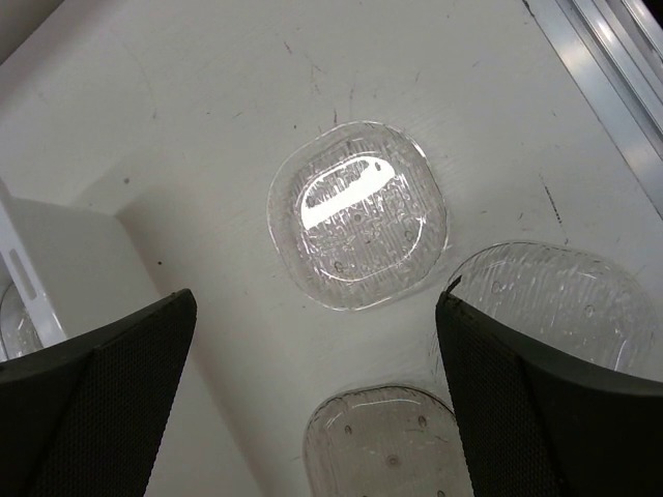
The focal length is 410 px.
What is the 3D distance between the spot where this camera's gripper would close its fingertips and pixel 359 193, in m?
0.21

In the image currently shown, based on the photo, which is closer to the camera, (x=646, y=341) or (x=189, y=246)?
(x=646, y=341)

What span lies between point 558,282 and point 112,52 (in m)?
0.48

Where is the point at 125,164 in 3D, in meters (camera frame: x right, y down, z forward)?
(-0.215, -0.095, 0.421)

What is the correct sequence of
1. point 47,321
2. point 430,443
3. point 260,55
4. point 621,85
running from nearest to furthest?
1. point 47,321
2. point 621,85
3. point 430,443
4. point 260,55

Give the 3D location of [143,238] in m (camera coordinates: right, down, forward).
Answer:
(-0.194, -0.017, 0.416)

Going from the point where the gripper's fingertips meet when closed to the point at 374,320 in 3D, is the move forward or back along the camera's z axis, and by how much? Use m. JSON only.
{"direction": "forward", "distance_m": 0.193}

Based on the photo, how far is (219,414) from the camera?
389 millimetres

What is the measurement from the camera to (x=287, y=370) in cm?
37.0

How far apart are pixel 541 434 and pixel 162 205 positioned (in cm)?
40.3

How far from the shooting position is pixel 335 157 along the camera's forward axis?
0.35m

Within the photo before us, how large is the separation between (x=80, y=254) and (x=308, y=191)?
0.634 ft

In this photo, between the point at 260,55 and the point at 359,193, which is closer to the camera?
the point at 359,193

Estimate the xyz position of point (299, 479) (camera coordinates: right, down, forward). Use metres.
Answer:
(-0.029, 0.207, 0.370)

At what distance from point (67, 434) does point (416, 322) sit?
282 mm

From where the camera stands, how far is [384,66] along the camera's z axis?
33.3cm

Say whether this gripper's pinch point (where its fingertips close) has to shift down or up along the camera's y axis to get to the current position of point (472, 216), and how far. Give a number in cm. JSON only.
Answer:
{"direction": "up", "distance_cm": 4.6}

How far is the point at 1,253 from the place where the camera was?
10.81 inches

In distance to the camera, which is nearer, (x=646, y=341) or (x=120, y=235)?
(x=646, y=341)

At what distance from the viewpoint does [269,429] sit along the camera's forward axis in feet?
1.24

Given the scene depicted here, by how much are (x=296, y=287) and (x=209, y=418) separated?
5.76 inches

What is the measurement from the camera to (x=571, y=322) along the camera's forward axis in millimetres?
295

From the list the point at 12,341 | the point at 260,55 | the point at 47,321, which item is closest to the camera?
the point at 47,321

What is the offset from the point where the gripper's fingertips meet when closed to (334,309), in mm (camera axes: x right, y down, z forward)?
(8, 31, 205)

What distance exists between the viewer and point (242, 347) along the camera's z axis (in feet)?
1.26

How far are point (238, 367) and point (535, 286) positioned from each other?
0.880ft

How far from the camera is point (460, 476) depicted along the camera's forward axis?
0.32 metres
